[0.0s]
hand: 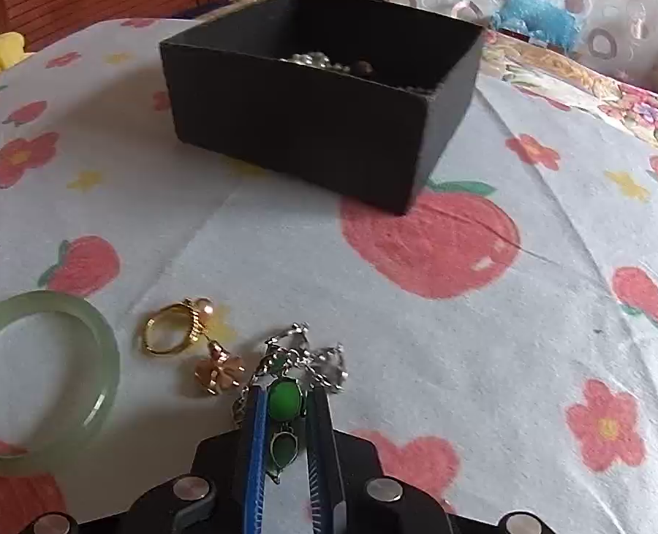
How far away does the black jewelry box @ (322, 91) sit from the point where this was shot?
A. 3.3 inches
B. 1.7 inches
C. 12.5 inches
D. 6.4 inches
D
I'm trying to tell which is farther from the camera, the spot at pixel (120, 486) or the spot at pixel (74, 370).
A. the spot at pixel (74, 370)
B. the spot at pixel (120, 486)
A
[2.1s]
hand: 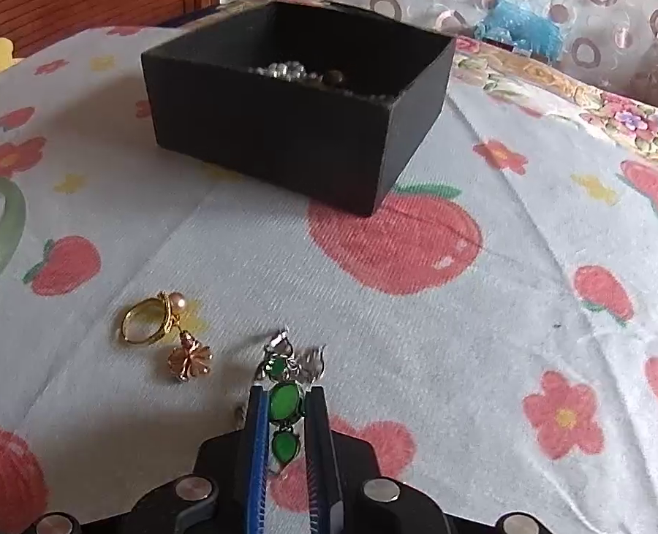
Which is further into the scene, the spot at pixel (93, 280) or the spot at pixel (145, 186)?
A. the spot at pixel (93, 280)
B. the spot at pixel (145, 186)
B
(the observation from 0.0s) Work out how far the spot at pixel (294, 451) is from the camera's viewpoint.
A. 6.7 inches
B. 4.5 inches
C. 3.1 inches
B
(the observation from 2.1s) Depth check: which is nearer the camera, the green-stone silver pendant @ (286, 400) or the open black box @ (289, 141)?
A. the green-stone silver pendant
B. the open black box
A
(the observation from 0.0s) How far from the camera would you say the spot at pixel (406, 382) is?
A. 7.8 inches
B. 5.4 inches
B
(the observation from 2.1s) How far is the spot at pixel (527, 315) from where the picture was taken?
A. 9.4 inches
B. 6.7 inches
B
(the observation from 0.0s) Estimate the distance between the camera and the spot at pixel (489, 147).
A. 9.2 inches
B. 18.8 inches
A
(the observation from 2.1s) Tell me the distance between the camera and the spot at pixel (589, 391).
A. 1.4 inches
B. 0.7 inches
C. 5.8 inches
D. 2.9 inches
C
